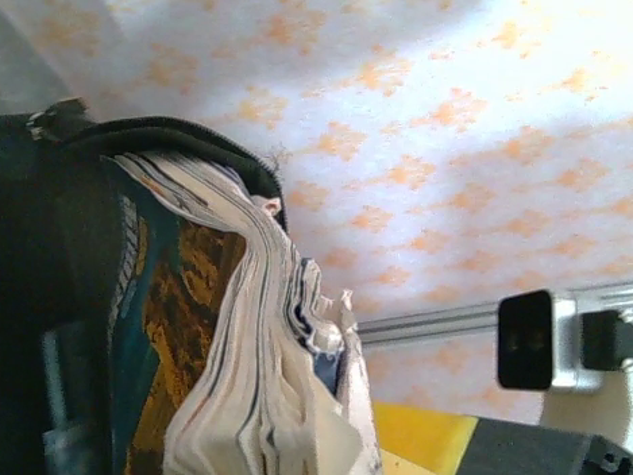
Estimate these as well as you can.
What depth would a depth sensor at the camera report for the surface at (168, 76)? No need to be exact. Don't use digits.
=> Five hundred six millimetres
I'd like the distance from the camera to the surface at (394, 120). No need to be exact. Don't use digits.
=> Five hundred sixty millimetres
Distance from camera: which is greater, the surface at (396, 236) or the surface at (568, 451)?
=> The surface at (396, 236)
Judging from the image, how far is the surface at (394, 120) from the surface at (443, 286)? No need to be exact. Don't use digits.
=> Three hundred forty-one millimetres
Am I right that the surface at (443, 286) is closer to the camera than the surface at (547, 352), or not? Yes or no?
=> No
